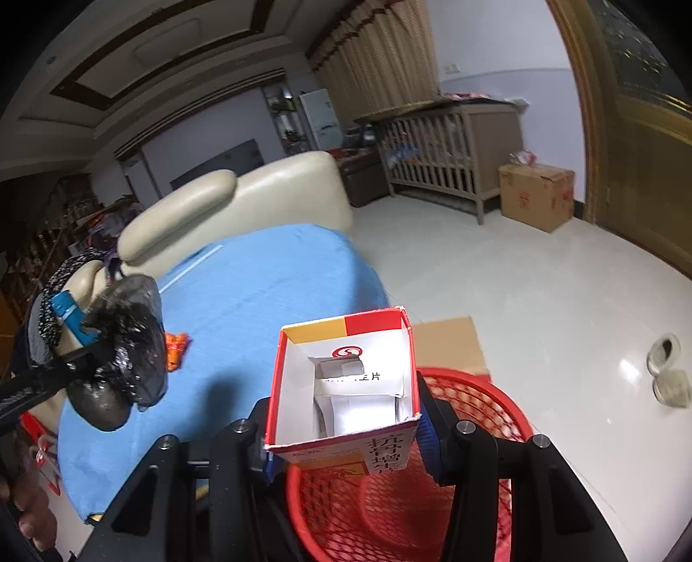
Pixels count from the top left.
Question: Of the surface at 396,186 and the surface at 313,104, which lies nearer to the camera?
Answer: the surface at 396,186

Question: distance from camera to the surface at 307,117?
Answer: 3.66 m

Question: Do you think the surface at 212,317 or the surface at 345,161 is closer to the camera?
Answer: the surface at 212,317

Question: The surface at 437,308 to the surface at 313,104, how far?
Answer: 4.27 m

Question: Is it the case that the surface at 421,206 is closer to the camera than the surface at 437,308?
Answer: no

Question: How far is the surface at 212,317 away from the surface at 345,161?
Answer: 2.45 m

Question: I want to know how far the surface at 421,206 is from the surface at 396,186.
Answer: 0.56 m

